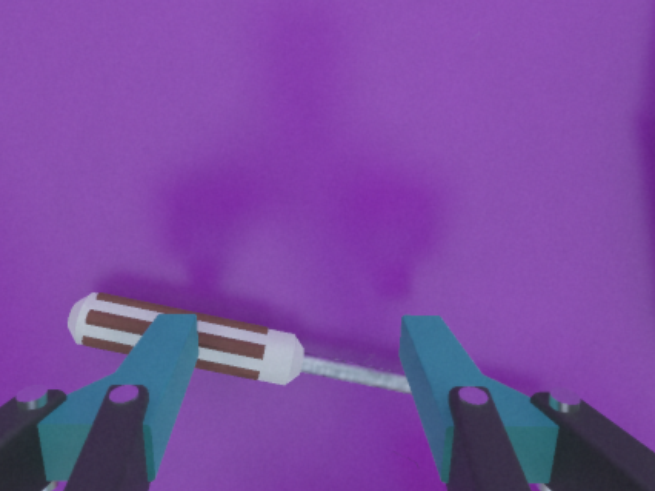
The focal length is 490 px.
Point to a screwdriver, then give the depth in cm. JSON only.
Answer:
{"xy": [220, 344], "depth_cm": 11.9}

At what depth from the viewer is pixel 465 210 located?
123 millimetres

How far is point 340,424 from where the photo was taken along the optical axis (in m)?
0.14

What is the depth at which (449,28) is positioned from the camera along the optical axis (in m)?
0.11

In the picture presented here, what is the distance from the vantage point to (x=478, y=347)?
138 millimetres

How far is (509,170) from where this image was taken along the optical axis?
12.0 cm

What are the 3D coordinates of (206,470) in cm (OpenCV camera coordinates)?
(-3.6, 6.5, 14.9)

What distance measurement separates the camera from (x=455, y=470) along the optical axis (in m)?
0.08

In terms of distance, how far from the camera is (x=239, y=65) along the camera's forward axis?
0.352 ft

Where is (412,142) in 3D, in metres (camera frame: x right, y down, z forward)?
(0.020, -0.025, 0.116)

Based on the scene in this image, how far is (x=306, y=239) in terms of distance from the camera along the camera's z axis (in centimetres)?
12.4
